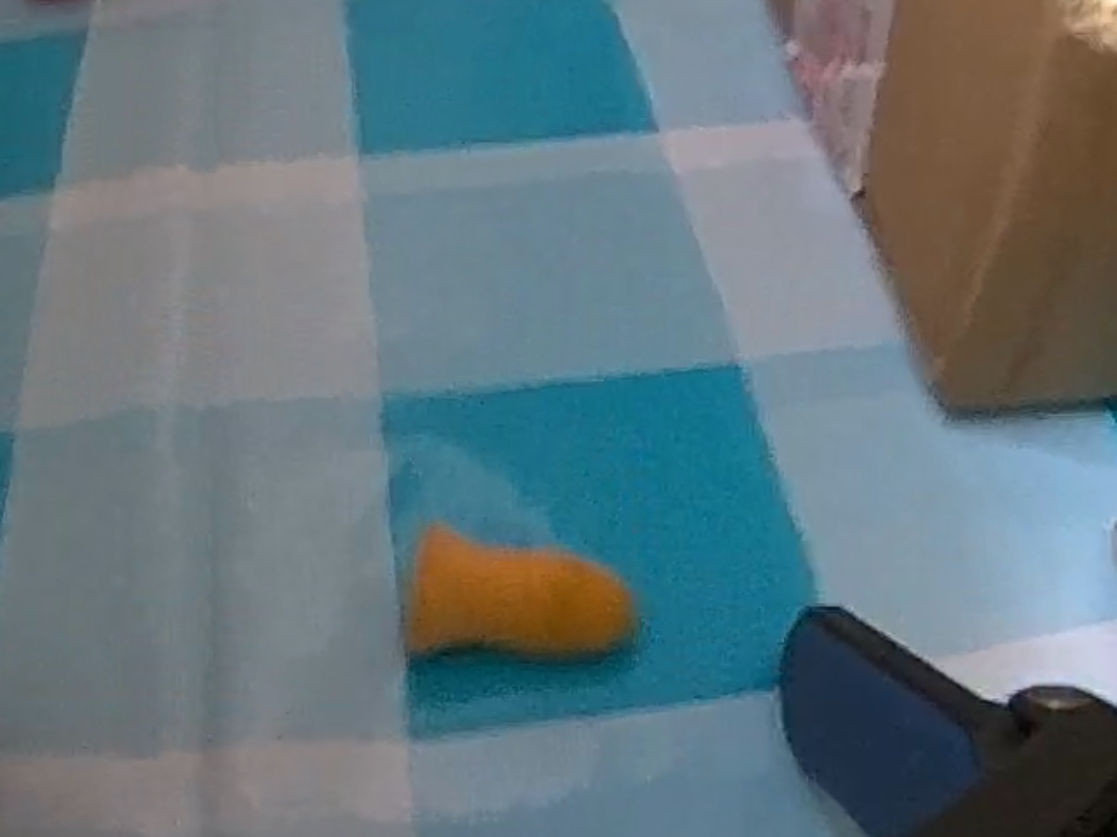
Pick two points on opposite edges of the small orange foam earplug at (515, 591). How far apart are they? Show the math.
True size ≈ 2.7 cm
Edge pixels: (408, 590), (628, 593)
Apparent size = √((628 - 408)² + (593 - 590)²) = 220 px
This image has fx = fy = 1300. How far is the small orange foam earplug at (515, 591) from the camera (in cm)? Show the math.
Depth = focal length × true size / apparent size = 1300 × 2.7 / 220 = 16.0 cm
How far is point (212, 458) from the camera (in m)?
0.184
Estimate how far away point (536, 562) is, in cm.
15.5
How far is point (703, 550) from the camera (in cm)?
16.5
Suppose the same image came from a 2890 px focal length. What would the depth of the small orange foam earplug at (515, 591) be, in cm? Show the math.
Depth = focal length × true size / apparent size = 2890 × 2.7 / 220 = 35.5 cm
